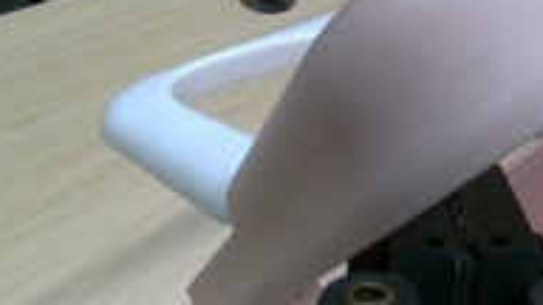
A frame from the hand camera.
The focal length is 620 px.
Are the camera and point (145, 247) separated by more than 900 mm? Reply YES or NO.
NO
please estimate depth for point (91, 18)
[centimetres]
50.9 cm
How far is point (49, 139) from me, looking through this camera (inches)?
16.7 in
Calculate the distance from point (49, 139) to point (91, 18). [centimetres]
12.8 cm
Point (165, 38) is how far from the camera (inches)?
19.6 in
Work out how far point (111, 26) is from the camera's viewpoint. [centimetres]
50.3 cm
